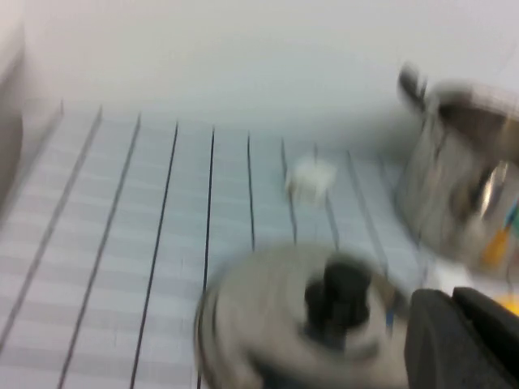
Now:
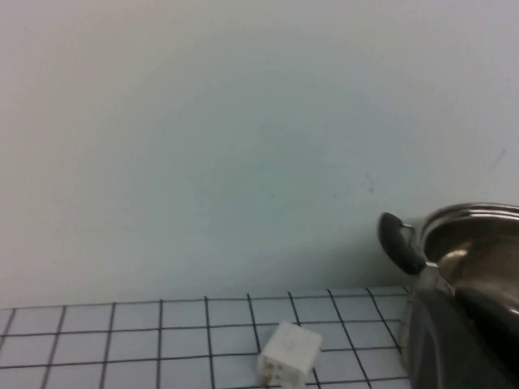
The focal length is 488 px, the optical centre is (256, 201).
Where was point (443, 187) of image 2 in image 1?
[458, 74]
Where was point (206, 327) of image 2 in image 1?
[245, 153]
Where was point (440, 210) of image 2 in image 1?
[452, 93]
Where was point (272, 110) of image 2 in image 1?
out of view
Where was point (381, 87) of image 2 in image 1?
out of view
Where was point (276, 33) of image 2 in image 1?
out of view
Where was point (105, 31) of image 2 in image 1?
out of view
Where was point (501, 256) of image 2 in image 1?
[494, 142]
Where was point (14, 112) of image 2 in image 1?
out of view
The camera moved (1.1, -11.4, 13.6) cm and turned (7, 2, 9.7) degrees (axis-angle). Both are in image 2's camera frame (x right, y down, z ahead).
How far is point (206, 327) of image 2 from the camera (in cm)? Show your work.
In image 1: (245, 153)
Lens distortion: small
Corrected for the turn = (245, 153) rotated by (-7, -2, -9.7) degrees = (225, 216)
Disparity in y = 216 - 327 = -111 px
Pixels from centre = 216 - 201 = 15 px
Depth = (focal length · move down - pixels from centre · move ahead) / disparity = (488 · (-11.4) - 15 · 13.6) / (-111) = (-5563.2 - 204) / (-111) = -5767.2 / (-111) = 52.0 cm
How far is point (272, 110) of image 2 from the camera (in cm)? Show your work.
In image 1: out of view, so can't triangulate
Depth ≈ 47.2 cm
